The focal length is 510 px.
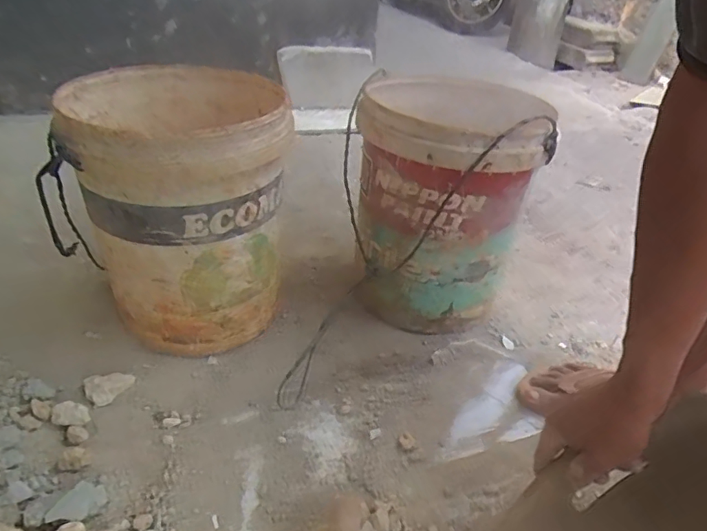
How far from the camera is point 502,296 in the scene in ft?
3.225

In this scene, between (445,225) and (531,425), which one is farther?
(445,225)

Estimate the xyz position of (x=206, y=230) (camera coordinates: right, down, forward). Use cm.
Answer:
(-19.2, -4.6, 66.2)

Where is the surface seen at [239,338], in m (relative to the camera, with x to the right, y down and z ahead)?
(-0.182, 0.117, 0.806)

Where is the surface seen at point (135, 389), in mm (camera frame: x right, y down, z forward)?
(-312, 178, 724)

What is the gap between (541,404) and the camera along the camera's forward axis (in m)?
0.687

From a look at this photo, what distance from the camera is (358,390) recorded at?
2.375ft

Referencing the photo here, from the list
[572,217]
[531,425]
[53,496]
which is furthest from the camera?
[572,217]

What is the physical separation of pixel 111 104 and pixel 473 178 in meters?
0.550

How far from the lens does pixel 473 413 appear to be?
0.699 m

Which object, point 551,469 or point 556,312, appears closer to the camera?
point 551,469

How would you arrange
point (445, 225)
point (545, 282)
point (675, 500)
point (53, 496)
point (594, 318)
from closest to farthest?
point (675, 500)
point (53, 496)
point (445, 225)
point (594, 318)
point (545, 282)

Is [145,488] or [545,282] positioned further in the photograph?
[545,282]

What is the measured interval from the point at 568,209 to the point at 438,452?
0.928 m

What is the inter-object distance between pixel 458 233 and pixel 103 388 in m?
0.555

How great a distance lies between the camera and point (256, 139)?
2.073ft

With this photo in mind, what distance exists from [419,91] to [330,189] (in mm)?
446

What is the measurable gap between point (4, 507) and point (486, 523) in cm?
52.2

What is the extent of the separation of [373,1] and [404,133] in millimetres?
1538

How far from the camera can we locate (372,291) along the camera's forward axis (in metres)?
0.879

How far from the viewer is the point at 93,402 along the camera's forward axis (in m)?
0.699

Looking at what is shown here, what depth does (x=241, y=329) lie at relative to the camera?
798mm

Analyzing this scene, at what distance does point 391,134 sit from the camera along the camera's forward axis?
70.4cm
